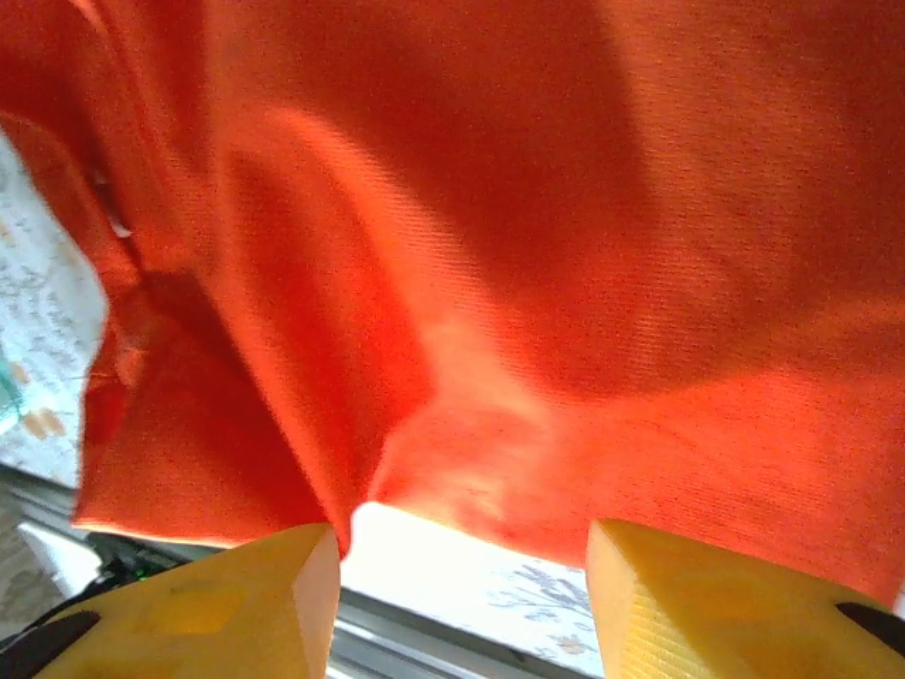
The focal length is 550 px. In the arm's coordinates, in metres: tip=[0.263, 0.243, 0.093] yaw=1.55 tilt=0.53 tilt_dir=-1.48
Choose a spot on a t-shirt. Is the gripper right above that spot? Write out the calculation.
T-shirt: pixel (538, 283)
Spot straight below the gripper: (555, 415)
Offset right in the image ≈ -0.006 m
Offset up in the image ≈ 0.032 m
Image right, in the arm's axes = (cos(yaw), sin(yaw)) = (cos(1.55), sin(1.55)) = (0.021, 1.000)
Image up, in the arm's axes = (-sin(yaw), cos(yaw)) = (-1.000, 0.021)
Move = offset right × image right + offset up × image up = -0.006 × (0.021, 1.000) + 0.032 × (-1.000, 0.021) = (-0.032, -0.005) m
New position = tip + move = (0.263, 0.243) + (-0.032, -0.005) = (0.231, 0.238) m
Distance to move = √((-0.032)² + (-0.005)²) = 0.032 m
Lined up (within 0.02 m)? 0.032 ≥ 0.02, so no
